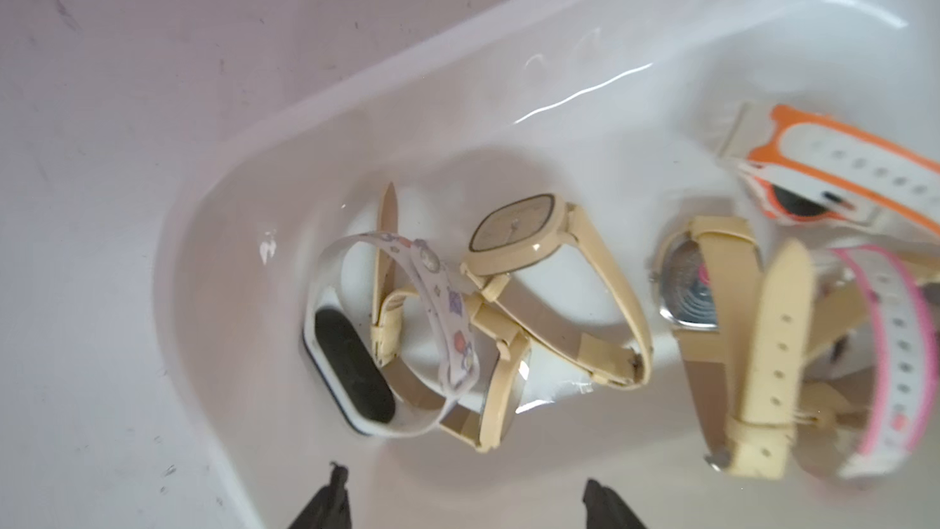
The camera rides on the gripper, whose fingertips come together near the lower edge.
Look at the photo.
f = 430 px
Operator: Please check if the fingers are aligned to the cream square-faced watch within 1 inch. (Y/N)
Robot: N
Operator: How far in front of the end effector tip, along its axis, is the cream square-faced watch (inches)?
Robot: roughly 2.4 inches
